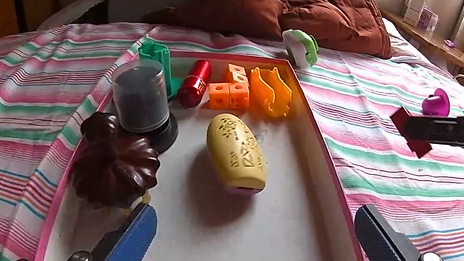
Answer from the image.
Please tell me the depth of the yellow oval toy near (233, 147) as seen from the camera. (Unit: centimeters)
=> 17.5cm.
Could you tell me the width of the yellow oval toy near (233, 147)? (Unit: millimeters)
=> 37mm.
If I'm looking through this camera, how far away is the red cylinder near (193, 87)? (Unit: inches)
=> 9.1in.
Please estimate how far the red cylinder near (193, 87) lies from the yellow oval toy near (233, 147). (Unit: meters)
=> 0.090m.
